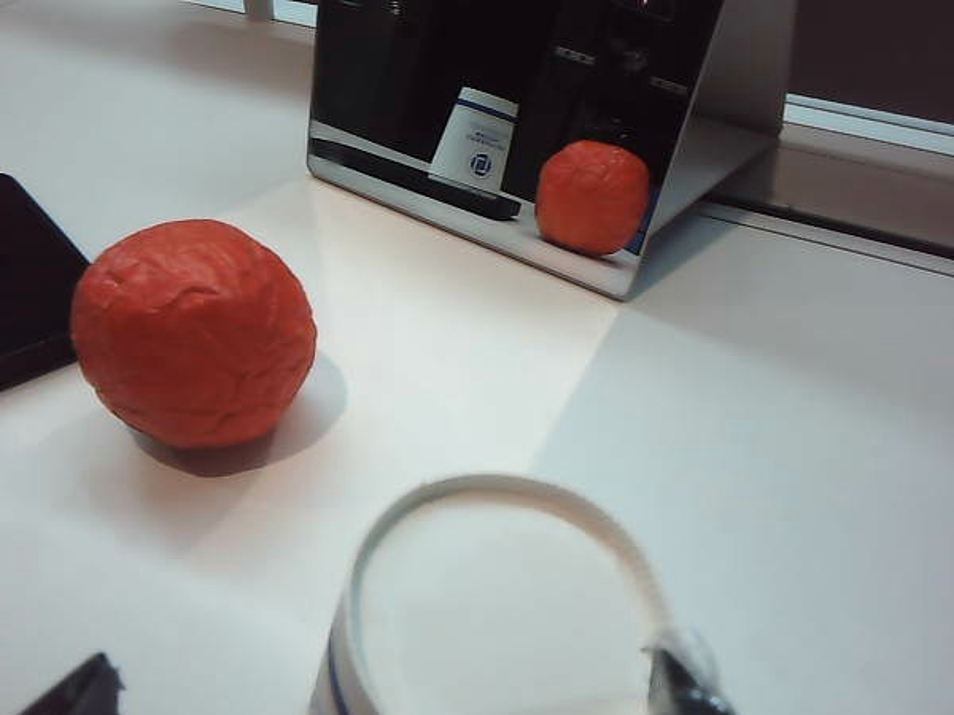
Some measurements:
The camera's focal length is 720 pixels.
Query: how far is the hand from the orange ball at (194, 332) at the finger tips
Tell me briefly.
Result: The straight-line distance between the gripper tips and the orange ball at (194, 332) is 14.0 centimeters.
